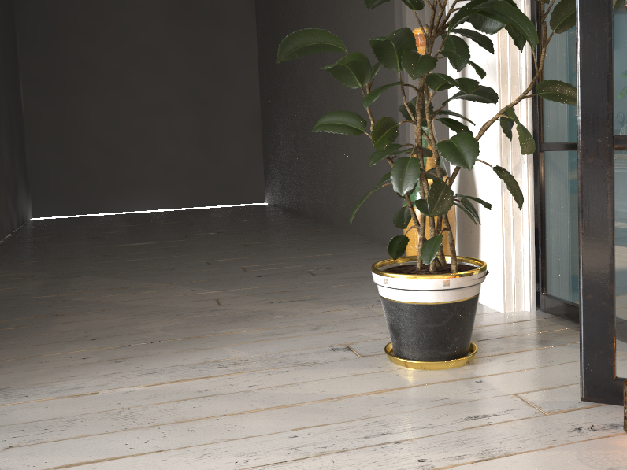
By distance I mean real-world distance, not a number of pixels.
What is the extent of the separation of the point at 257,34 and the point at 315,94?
265 cm

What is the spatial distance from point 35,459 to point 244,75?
7117mm

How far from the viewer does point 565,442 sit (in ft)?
5.09

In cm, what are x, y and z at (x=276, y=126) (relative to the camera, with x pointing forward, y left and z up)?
(760, 41, 119)

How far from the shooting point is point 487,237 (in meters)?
2.77

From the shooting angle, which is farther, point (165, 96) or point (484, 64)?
point (165, 96)

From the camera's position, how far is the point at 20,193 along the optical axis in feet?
23.2

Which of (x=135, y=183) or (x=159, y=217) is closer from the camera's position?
(x=159, y=217)

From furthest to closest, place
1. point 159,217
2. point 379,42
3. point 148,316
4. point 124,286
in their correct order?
point 159,217, point 124,286, point 148,316, point 379,42

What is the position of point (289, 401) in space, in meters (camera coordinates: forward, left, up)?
(1.89, 0.06, -0.45)

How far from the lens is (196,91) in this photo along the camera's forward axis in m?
8.19

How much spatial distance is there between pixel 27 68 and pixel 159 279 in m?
4.99

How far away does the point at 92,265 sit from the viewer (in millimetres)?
4341

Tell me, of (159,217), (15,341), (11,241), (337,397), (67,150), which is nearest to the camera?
(337,397)

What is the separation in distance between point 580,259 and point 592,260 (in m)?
0.03

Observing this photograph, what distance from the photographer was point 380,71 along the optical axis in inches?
174

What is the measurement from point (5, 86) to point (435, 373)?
5.89 m

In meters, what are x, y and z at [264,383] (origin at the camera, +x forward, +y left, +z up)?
(2.05, 0.14, -0.43)

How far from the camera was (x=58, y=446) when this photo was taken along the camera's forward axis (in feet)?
5.52

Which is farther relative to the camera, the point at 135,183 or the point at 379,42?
the point at 135,183

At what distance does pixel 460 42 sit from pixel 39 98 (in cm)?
665

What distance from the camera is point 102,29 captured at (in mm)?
7848

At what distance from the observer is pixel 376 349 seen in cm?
231
